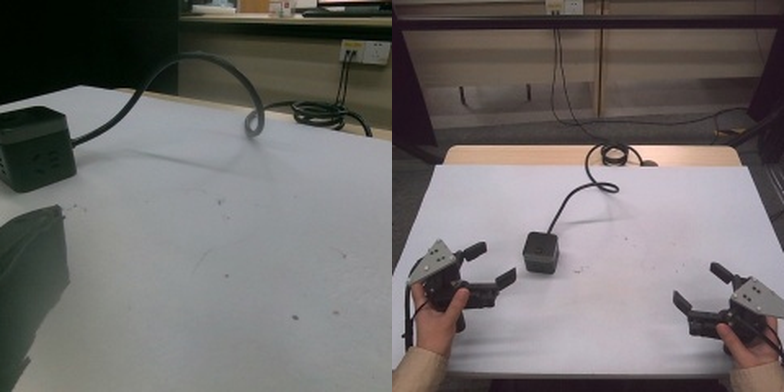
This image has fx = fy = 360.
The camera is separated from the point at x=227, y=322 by 18.0 centimetres.
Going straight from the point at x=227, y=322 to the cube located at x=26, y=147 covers 22.1 centimetres.
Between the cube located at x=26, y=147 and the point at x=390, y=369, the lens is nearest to the point at x=390, y=369.
